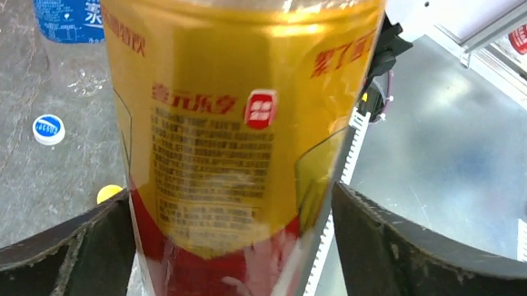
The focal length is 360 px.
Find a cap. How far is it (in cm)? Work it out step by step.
Pixel: (47, 126)
Edges: (49, 114), (49, 144)
Apparent size = 144 - 114 = 30 px
Real size: about 3.2 cm
Distance from the camera = focal length * real size / apparent size = 360 * 3.2 / 30 = 38.4 cm
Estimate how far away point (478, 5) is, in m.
0.69
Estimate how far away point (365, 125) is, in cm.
56.9
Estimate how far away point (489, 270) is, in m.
0.07
